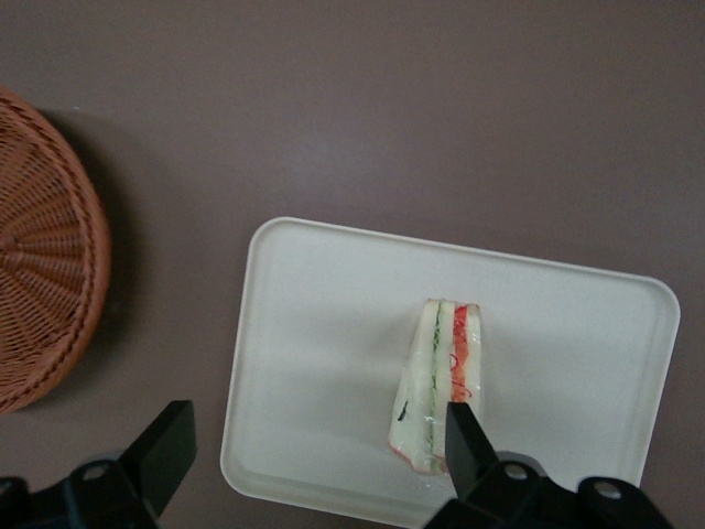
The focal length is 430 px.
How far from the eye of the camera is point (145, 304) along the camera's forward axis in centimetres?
40.1

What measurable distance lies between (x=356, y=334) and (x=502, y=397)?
144 millimetres

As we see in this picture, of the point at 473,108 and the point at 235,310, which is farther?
the point at 235,310

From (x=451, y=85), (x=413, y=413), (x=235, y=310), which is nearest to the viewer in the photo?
(x=413, y=413)

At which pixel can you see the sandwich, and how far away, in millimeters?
(442,381), 336 millimeters

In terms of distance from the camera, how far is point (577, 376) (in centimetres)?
38.0

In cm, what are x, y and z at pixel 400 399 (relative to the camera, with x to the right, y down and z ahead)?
(3.7, 10.7, 35.4)

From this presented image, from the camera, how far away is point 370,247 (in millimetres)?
382

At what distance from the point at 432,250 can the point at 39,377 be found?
0.352m

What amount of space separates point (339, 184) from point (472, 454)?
0.980ft

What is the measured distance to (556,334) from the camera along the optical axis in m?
0.378

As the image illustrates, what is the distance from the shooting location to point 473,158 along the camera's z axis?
0.371 metres

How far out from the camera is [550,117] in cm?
36.4

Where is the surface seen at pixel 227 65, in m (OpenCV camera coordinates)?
(-0.114, -0.183, 0.379)

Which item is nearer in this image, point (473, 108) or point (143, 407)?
point (473, 108)

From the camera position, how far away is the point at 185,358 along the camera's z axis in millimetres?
403

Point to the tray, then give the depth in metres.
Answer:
(320, 332), 0.392 metres

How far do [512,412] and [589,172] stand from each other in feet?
0.729

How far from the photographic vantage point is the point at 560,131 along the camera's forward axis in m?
0.364
